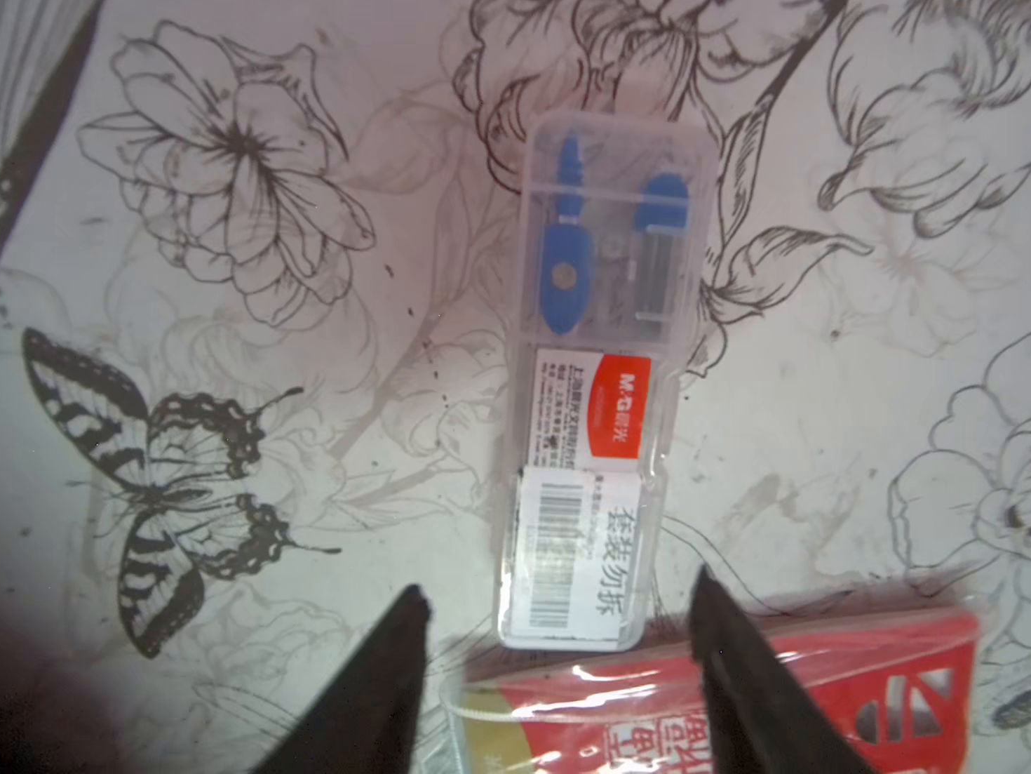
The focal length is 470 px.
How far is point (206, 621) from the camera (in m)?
0.137
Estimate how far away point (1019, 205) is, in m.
0.124
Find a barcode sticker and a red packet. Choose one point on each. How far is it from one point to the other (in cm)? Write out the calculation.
Barcode sticker: at (575, 506), depth ≈ 12.0 cm
Red packet: at (607, 714), depth ≈ 14.7 cm
Offset in the image plane ≈ 7.0 cm
Depth offset = 14.7 − 12.0 = 2.7 cm
Straight-line distance = √(offset in the image plane² + depth offset²) = √(7.0² + 2.7²) = 7.5 cm
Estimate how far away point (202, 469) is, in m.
0.127
